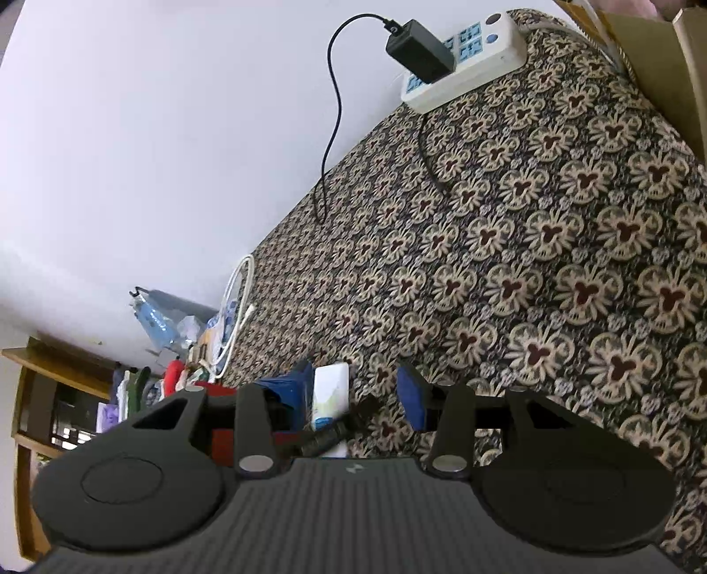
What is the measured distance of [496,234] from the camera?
232mm

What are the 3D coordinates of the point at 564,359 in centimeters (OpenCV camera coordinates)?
(12.1, 4.3, 16.1)

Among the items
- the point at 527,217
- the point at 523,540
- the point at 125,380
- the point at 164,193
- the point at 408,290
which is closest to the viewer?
the point at 523,540

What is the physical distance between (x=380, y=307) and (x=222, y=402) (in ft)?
0.783

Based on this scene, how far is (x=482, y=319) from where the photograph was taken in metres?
0.220

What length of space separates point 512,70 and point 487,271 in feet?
0.723

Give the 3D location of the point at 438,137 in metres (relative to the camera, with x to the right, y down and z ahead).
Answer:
(0.091, -0.164, 0.331)

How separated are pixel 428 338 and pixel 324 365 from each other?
0.145m

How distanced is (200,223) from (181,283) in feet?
1.058

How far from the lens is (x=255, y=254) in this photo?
2.380 feet

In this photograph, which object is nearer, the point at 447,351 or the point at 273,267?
the point at 447,351

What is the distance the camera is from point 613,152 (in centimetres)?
16.1

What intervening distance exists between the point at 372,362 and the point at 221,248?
23.47 inches

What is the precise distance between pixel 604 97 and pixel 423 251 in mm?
217

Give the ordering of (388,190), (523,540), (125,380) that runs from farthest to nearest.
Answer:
(125,380)
(388,190)
(523,540)

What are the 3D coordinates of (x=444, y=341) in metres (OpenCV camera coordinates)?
(0.066, 0.042, 0.240)

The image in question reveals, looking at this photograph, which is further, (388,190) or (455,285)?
(388,190)

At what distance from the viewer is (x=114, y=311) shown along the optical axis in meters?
1.097

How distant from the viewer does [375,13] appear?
12.06 inches

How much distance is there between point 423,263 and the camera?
0.942 ft

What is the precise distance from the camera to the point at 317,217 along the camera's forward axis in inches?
20.21

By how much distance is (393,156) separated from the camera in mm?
396

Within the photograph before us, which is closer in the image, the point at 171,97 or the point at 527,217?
the point at 527,217
